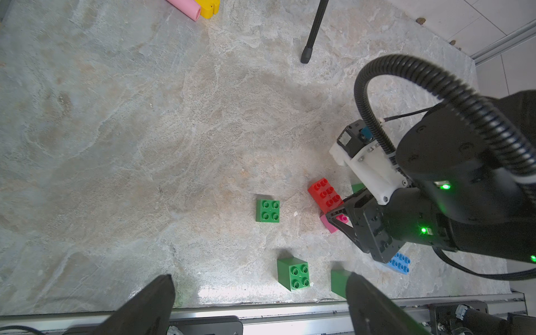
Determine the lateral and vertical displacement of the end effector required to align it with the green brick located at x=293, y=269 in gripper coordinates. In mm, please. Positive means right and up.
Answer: (48, -143)
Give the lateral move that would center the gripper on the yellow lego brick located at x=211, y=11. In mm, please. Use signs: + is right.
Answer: -78
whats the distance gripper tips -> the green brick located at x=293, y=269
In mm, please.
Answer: 192
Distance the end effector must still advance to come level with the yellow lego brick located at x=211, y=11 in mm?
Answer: 320
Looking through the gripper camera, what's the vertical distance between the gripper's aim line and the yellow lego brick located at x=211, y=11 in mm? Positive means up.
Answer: 175
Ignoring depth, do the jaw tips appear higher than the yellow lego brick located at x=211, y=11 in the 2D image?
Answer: no
